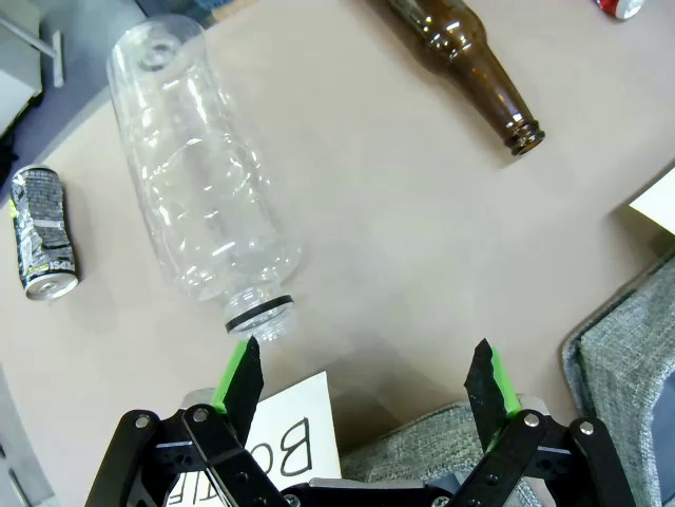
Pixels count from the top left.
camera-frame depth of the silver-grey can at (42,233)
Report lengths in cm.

24.6 cm

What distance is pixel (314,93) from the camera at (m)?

0.259 m

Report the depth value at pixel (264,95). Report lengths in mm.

265 mm

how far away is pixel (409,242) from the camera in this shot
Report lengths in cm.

23.9 cm

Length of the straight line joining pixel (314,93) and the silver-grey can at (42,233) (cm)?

24.5 cm

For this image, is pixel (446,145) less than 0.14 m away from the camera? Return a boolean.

false

